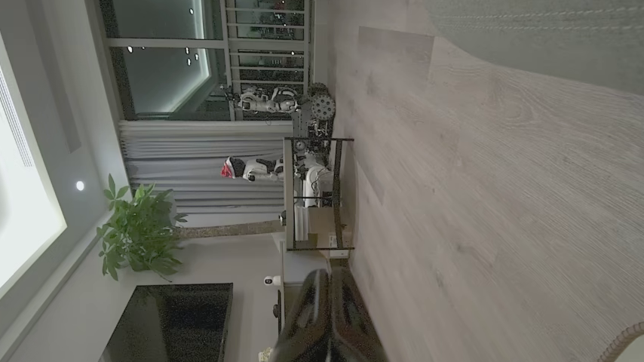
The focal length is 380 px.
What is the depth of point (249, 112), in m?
4.195
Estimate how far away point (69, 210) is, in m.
3.725
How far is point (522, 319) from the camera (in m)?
0.794
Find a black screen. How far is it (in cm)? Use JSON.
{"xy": [162, 360], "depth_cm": 248.5}
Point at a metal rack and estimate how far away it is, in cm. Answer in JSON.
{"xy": [317, 194], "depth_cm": 314.9}
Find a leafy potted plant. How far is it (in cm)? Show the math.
Location: (138, 231)
Edge pixels: (99, 226), (177, 228)
Apparent span = sqrt((177 - 99)^2 + (228 - 226)^2) = 78 px
Physical span: about 79.7 cm
Distance = focal length * physical span / apparent span = 380 * 79.7 / 78 = 388.3 cm
